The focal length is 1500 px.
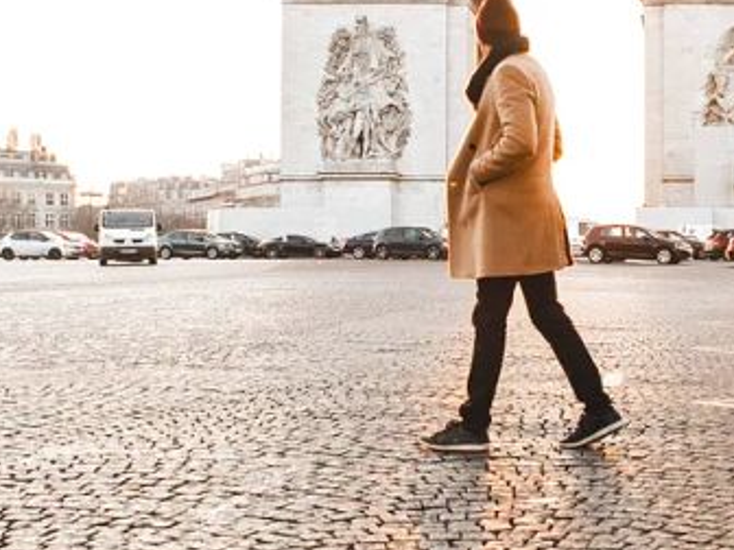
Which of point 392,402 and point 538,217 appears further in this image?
point 392,402

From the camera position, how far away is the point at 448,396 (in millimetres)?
7420

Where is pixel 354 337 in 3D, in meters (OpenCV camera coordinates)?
(-0.09, 0.47, 11.37)

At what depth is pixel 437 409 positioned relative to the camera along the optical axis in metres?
6.90

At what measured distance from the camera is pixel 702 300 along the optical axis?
18.1m

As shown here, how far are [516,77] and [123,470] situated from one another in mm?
2060

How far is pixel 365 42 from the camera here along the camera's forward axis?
38.8 metres

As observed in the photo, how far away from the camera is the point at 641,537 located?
4.17 m

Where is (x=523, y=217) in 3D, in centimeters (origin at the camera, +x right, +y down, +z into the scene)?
(60, -22, 569)

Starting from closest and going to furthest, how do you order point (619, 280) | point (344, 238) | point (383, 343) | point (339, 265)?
point (383, 343)
point (619, 280)
point (339, 265)
point (344, 238)

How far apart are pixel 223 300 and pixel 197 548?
43.5ft

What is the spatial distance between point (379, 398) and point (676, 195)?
108 ft

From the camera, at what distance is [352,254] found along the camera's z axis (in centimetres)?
3894

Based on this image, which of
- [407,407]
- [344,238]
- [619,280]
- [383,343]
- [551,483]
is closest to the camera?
[551,483]

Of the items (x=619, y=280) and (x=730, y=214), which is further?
(x=730, y=214)

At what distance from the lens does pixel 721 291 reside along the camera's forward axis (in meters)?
21.0

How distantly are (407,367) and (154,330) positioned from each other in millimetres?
3761

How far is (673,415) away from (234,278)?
18689 mm

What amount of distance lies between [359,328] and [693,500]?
7754 mm

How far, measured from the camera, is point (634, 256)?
1475 inches

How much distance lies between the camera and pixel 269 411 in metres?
6.81

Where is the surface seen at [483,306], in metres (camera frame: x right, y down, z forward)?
(0.45, 0.12, 5.77)

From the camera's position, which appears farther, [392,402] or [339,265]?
[339,265]
